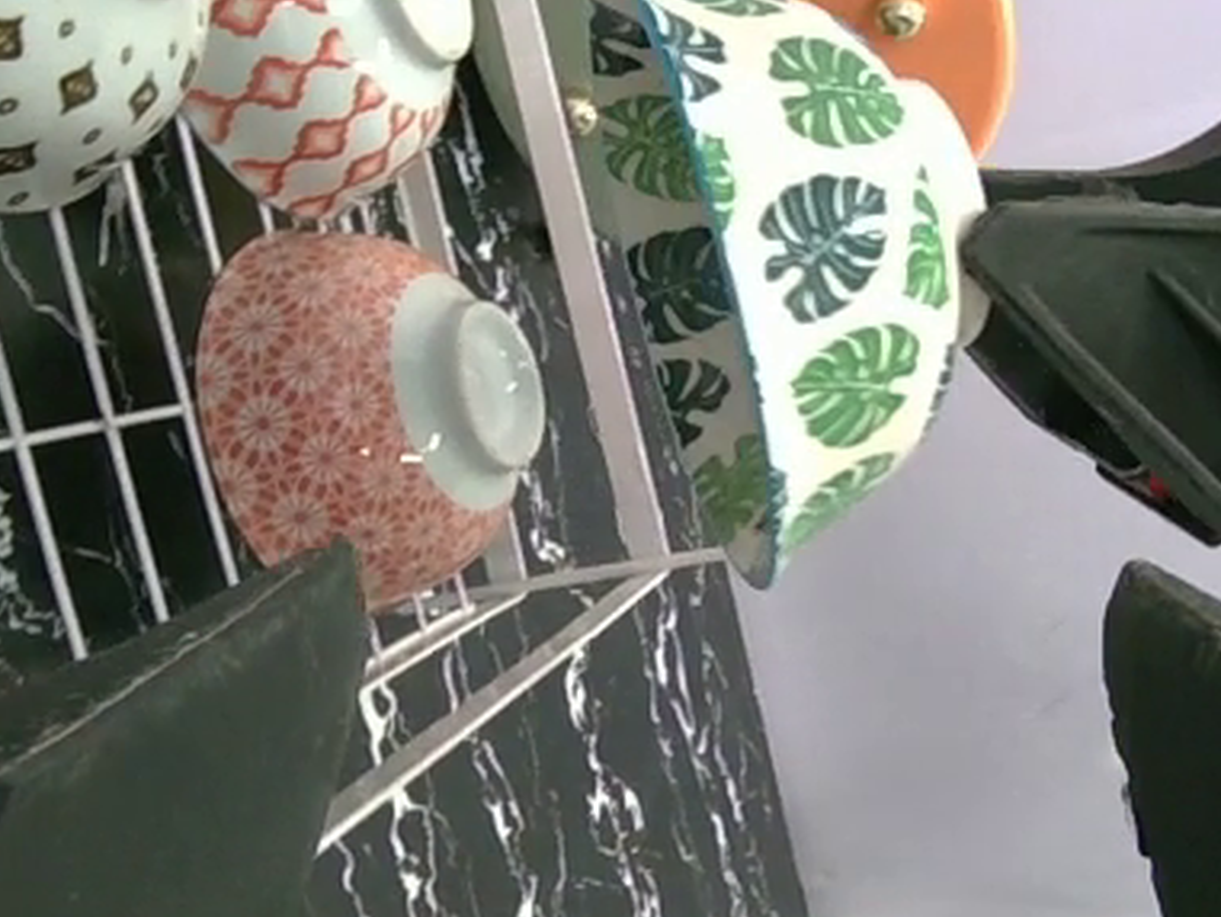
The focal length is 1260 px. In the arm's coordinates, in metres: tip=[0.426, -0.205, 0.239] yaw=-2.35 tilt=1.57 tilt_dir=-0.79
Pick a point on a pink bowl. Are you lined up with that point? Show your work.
Pink bowl: pixel (370, 402)
Where the gripper would land if lowered vertically: left of the image
Error right in the image ≈ 0.079 m
Error up in the image ≈ 0.132 m
Image right, in the arm's axes = (cos(yaw), sin(yaw)) = (cos(-2.35), sin(-2.35)) = (-0.703, -0.711)
Image up, in the arm's axes = (-sin(yaw), cos(yaw)) = (0.711, -0.703)
Move = error right * image right + error up * image up = 0.079 * (-0.703, -0.711) + 0.132 * (0.711, -0.703) = (0.038, -0.149) m
Goal = tip + move = (0.426, -0.205) + (0.038, -0.149) = (0.464, -0.354) m
Distance to move = sqrt(0.038^2 + (-0.149)^2) = 0.154 m
Lined up (within 0.02 m)? 0.154 >= 0.02, so no
